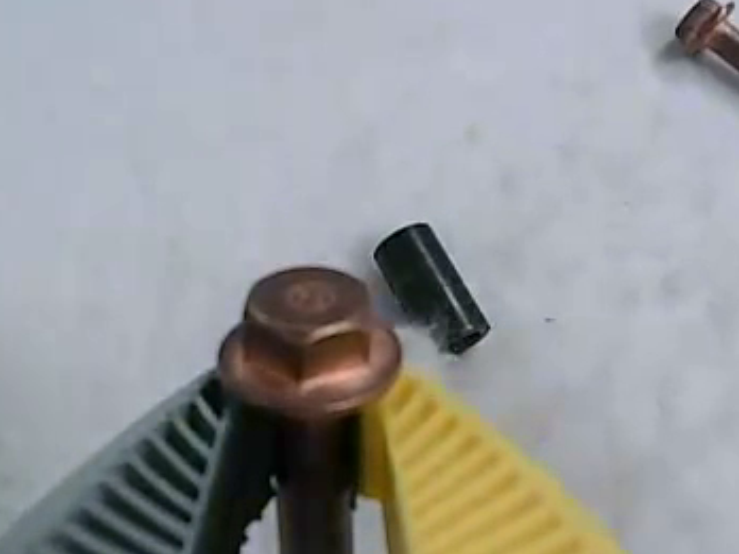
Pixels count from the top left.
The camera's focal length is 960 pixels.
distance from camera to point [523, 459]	10.8cm
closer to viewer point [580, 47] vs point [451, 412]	point [451, 412]
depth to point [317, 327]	11.4cm
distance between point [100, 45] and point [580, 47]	15.4cm
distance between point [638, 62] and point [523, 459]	22.1cm
